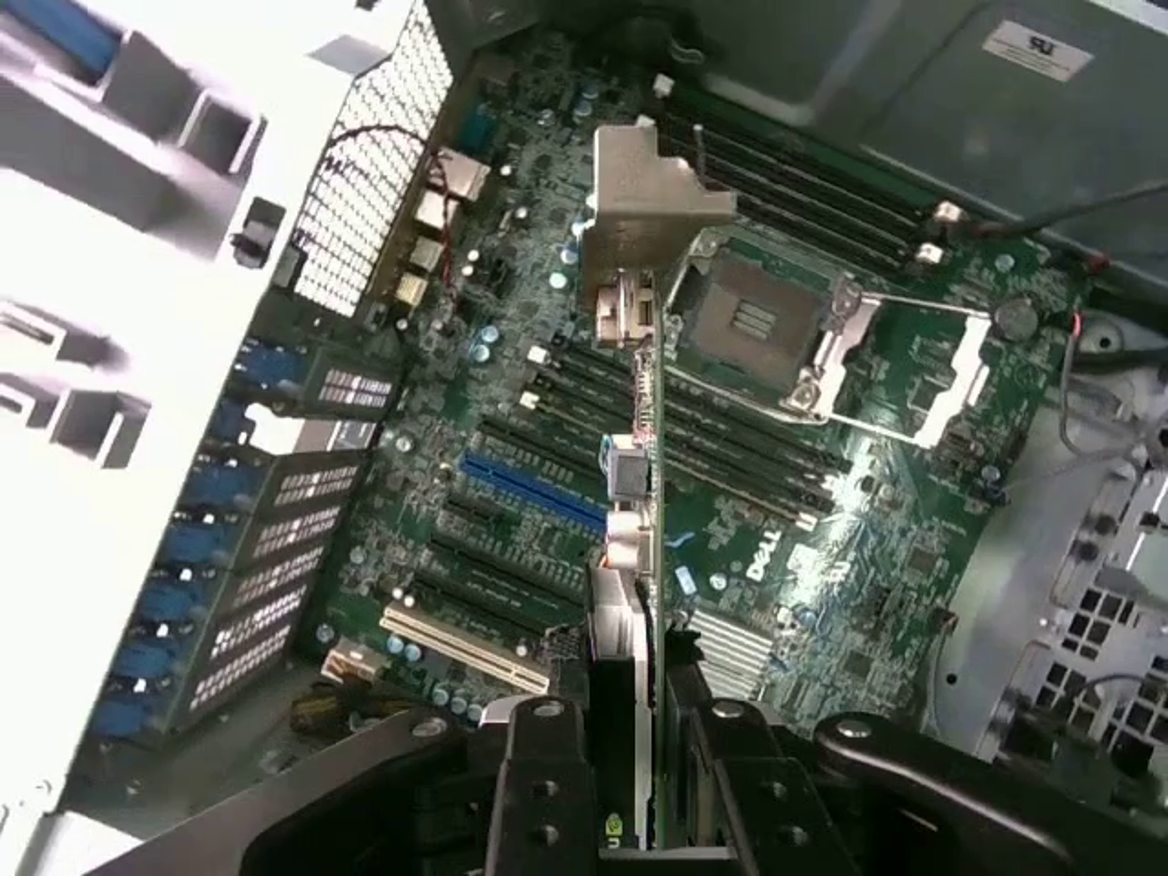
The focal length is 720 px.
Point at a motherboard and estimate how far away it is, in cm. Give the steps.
Position in the image: (862, 360)
Endpoints: (401, 337), (970, 556)
Apparent size = √((970 - 401)² + (556 - 337)²) = 610 px
True size ≈ 29.4 cm
Distance = focal length · true size / apparent size = 720 · 29.4 / 610 = 34.7 cm
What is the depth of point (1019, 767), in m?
0.288
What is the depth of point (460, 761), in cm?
9.9
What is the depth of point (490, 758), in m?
0.101
